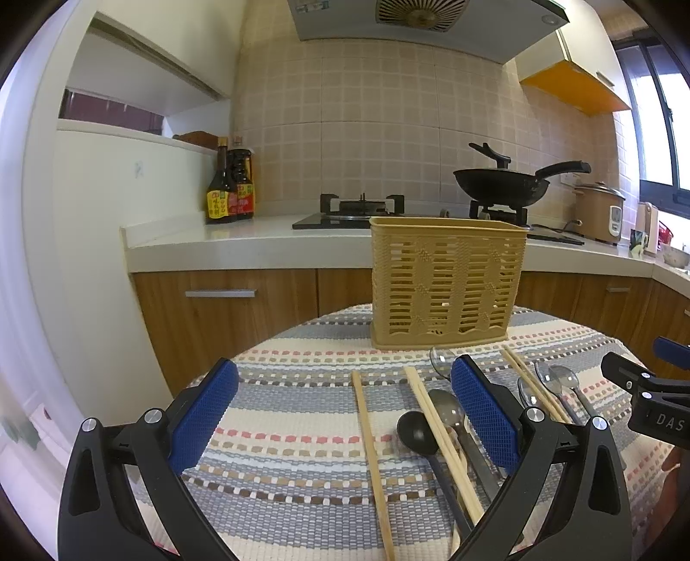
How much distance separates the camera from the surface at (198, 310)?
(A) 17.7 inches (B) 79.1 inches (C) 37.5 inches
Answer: (A) 17.7 inches
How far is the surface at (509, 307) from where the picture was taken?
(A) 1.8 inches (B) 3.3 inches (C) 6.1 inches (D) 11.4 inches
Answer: (D) 11.4 inches
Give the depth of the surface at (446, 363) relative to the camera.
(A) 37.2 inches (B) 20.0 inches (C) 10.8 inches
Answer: (C) 10.8 inches
